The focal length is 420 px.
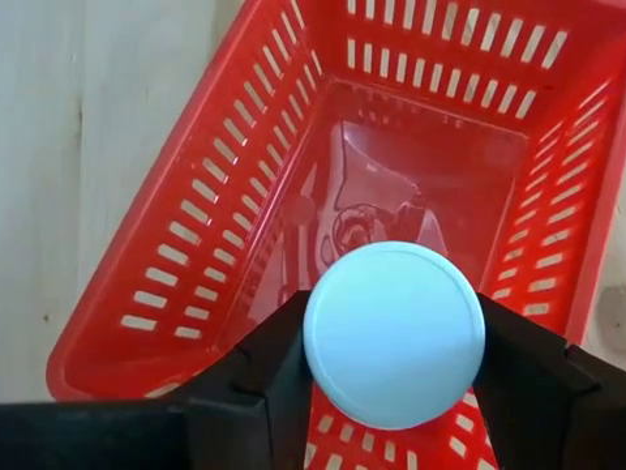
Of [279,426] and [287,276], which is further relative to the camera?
[287,276]

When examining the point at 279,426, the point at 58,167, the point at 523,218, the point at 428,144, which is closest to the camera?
the point at 279,426

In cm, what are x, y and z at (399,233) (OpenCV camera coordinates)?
(3.3, -0.1, 15.5)

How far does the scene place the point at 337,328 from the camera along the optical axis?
0.274ft

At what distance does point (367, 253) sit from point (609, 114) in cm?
7.9

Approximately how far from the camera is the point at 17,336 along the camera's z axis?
0.552 feet

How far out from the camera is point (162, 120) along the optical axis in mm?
185

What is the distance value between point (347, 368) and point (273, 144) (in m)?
0.103

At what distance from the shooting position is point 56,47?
20.3cm

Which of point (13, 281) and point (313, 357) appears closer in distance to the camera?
point (313, 357)

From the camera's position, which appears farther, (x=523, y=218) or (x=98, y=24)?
(x=98, y=24)

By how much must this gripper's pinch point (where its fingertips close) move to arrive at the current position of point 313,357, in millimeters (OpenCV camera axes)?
(-21, 5, -24)

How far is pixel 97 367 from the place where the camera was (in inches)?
4.44

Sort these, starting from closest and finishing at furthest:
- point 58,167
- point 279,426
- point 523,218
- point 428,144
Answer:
point 279,426, point 523,218, point 428,144, point 58,167

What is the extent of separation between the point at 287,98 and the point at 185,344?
9.5 centimetres

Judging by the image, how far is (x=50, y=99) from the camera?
196mm

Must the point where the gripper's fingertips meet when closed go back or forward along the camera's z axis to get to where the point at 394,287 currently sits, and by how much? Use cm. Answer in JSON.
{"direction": "back", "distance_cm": 2.3}

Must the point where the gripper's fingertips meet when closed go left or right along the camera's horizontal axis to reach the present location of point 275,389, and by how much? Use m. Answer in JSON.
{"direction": "left", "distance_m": 0.027}

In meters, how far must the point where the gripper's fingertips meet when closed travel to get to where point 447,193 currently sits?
0.067

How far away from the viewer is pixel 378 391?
0.262ft

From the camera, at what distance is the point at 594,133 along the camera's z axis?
0.362 feet

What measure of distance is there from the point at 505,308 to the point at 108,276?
0.313 feet

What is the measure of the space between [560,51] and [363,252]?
0.103 metres

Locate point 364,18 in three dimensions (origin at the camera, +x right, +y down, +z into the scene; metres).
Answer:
(0.019, -0.079, 0.153)

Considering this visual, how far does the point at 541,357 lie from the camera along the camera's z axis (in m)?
0.067

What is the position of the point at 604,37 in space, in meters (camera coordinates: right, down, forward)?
(0.086, -0.059, 0.116)
